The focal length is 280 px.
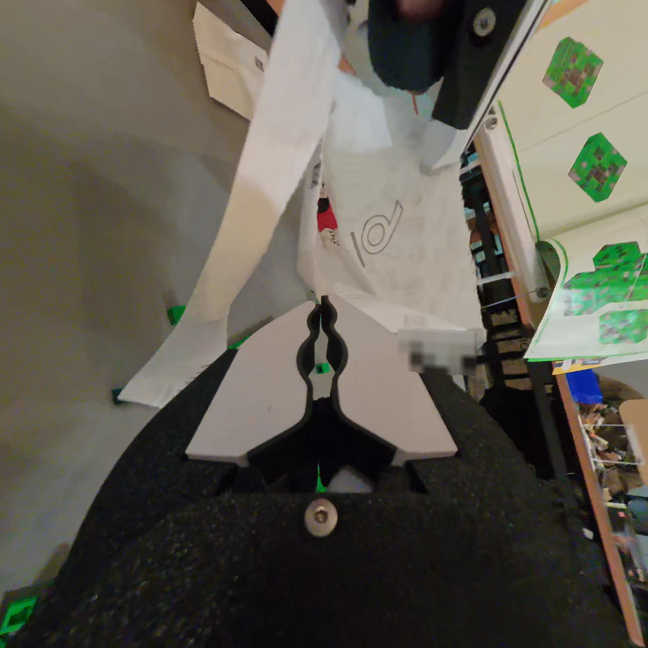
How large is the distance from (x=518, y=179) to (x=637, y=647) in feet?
5.572

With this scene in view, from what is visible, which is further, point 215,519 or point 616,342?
point 616,342

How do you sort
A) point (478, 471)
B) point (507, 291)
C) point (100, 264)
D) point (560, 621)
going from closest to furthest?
point (560, 621) → point (478, 471) → point (100, 264) → point (507, 291)

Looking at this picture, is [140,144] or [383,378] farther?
[140,144]

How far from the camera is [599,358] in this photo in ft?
1.088

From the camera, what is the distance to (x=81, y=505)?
12.5 centimetres

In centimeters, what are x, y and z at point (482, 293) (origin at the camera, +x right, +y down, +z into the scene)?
(107.4, -20.2, 189.1)

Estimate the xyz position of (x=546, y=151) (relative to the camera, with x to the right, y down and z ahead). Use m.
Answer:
(0.228, -0.177, 0.287)

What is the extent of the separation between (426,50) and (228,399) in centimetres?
12.6

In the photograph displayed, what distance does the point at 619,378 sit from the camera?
281.6 centimetres

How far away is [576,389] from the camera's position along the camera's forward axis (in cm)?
135.7

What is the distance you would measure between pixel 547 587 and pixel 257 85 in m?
0.369

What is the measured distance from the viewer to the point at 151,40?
0.202 meters

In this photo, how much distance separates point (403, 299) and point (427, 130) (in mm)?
81

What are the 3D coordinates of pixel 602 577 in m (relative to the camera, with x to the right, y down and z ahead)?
(1.093, 0.997, 1.099)

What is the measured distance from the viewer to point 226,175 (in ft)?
0.744

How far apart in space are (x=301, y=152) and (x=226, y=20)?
0.280 meters

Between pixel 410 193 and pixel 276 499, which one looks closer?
pixel 276 499

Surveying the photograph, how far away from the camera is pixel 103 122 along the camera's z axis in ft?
0.545

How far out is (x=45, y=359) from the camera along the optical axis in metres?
0.127

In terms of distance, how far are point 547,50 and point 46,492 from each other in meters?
0.497

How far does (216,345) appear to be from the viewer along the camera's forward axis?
14.6 centimetres

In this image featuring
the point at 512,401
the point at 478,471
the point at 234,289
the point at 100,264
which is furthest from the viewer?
the point at 512,401
